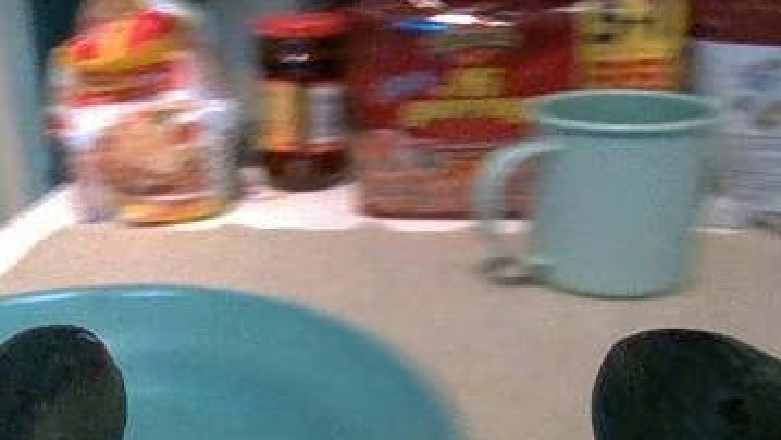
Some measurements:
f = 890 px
### Should the camera swing right or left to bring the pale green mug toward the centre of the view?
Right

### Gust hitting the pale green mug on its outward-facing side: would it move left or right in the photo?
Left

